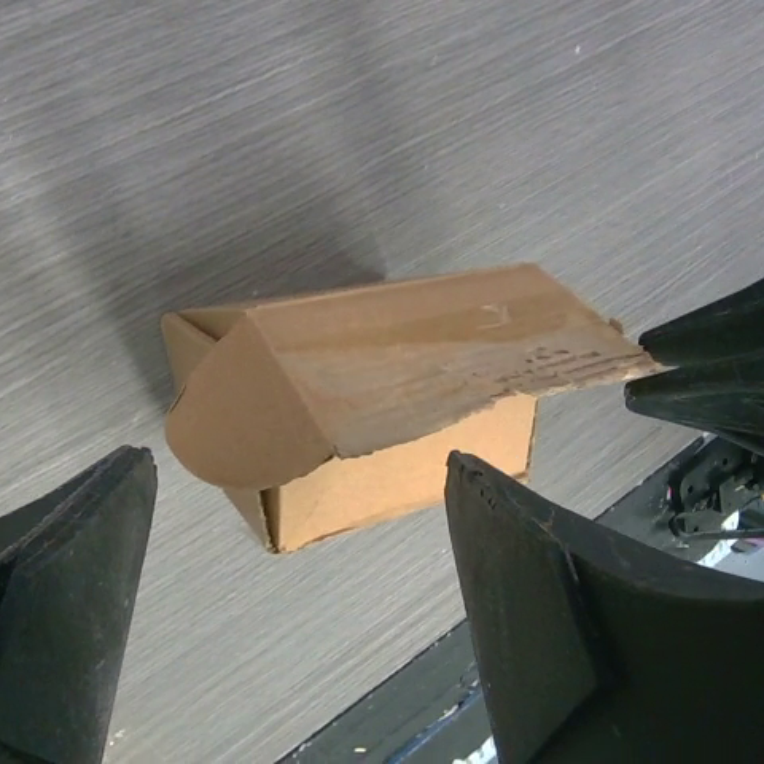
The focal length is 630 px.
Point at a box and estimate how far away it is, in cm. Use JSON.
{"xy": [323, 405], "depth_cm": 14.9}
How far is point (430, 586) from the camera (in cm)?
37.7
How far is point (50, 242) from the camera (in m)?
0.240
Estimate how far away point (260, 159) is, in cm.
26.8
